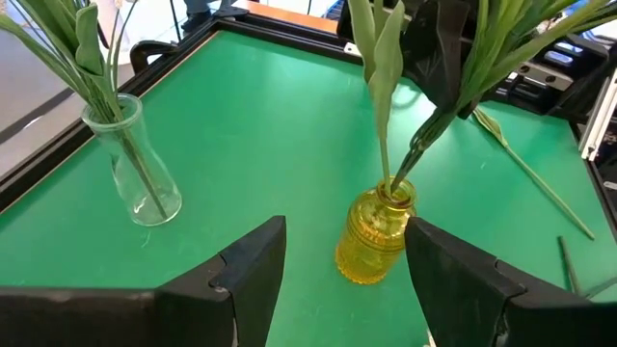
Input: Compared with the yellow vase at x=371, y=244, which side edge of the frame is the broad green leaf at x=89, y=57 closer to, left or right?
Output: left
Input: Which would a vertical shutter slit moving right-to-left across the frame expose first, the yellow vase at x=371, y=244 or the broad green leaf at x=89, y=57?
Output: the yellow vase
